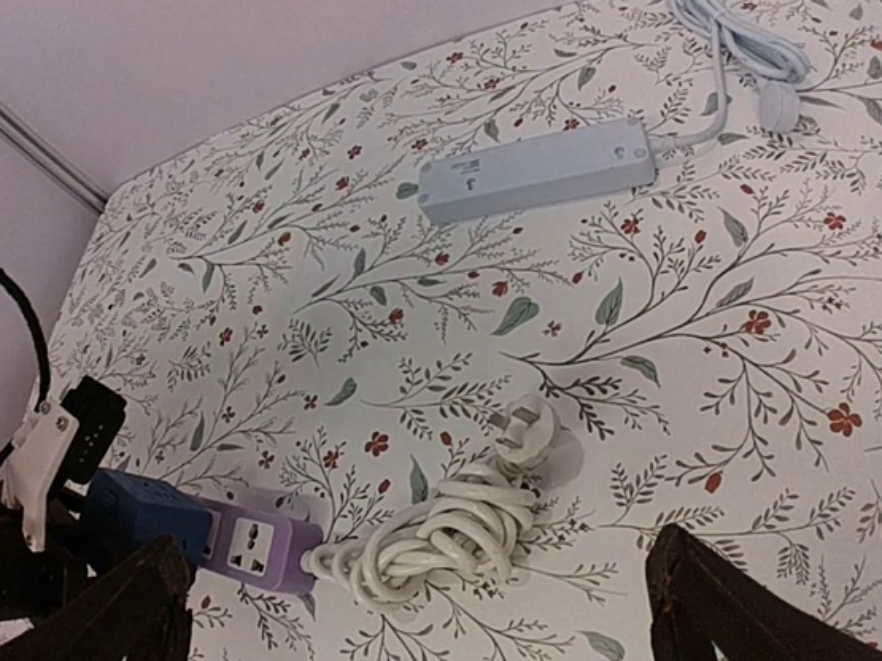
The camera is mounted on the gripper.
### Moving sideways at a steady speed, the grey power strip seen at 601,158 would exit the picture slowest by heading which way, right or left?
Left.

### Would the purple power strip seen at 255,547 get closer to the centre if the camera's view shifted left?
Yes.

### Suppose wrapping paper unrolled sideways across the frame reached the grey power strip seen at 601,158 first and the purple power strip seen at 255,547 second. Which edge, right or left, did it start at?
Right.

